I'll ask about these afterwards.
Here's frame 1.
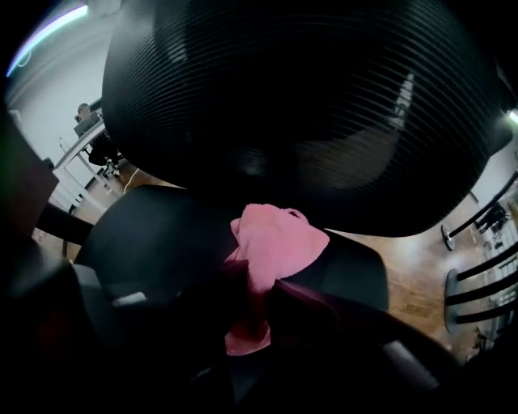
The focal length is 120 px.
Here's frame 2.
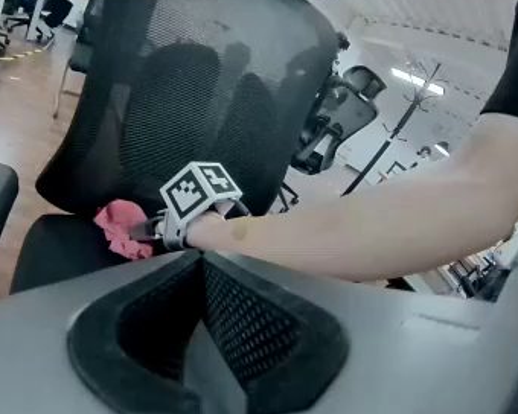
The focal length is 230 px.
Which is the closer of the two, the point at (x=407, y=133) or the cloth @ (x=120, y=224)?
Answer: The nearer one is the cloth @ (x=120, y=224).
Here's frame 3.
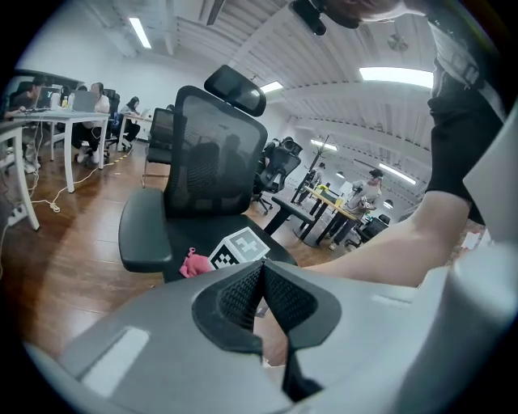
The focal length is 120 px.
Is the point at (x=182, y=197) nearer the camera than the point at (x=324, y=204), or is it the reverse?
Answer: The point at (x=182, y=197) is the nearer one.
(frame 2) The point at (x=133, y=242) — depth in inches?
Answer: Close to 14.0 in.
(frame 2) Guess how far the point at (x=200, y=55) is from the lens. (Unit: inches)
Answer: Approximately 11.1 in.
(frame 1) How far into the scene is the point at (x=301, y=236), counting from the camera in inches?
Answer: I'd estimate 4.6 in.
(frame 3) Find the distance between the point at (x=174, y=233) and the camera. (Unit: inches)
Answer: About 14.7 in.
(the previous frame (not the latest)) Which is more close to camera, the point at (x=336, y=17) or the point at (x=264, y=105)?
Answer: The point at (x=264, y=105) is closer to the camera.
